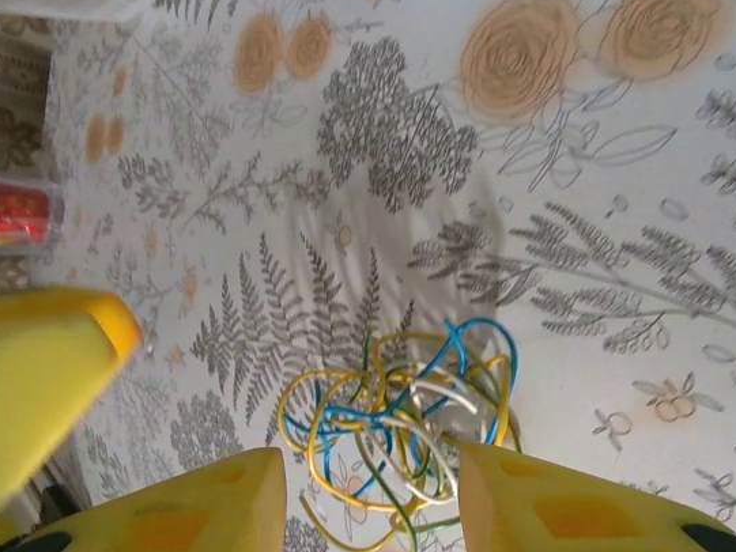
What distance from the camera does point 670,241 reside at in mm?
135

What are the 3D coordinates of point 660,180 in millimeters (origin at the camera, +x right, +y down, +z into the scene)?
(76, -25, 137)

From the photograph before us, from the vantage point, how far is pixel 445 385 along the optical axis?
0.176m

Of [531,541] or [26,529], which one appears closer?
[531,541]

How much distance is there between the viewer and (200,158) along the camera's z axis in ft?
0.977

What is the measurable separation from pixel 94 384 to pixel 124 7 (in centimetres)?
31.0

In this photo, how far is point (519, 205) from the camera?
164 millimetres

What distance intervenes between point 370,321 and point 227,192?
0.120m

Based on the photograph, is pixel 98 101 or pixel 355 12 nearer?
pixel 355 12

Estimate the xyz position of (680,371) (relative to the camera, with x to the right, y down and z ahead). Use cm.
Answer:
(7.8, 2.4, 13.2)

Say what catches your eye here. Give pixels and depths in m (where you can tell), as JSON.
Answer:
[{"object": "cables", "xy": [396, 420]}, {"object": "flowered table", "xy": [581, 191], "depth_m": 0.151}]

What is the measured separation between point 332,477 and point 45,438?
0.130 m

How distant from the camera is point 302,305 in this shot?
0.761 feet

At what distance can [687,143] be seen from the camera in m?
0.133

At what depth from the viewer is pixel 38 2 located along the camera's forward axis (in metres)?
0.294

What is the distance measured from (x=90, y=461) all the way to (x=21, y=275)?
0.295 m

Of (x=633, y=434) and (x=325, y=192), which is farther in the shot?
(x=325, y=192)

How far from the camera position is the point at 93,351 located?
0.374ft
